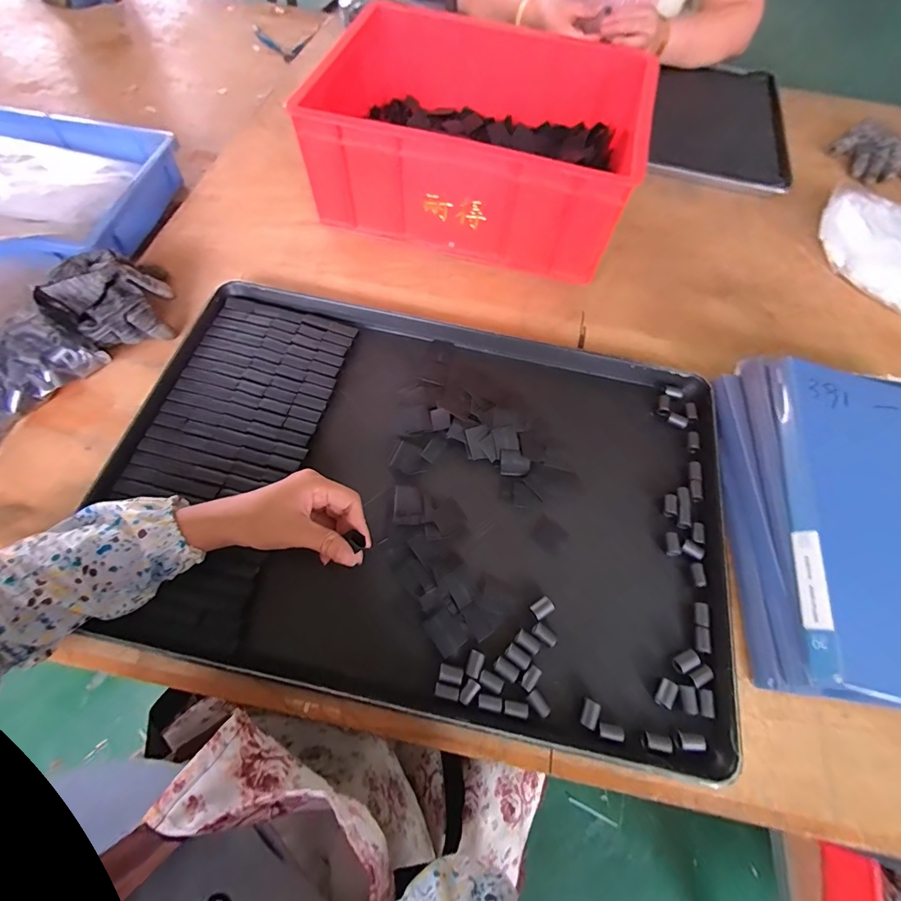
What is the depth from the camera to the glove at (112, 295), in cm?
47.8
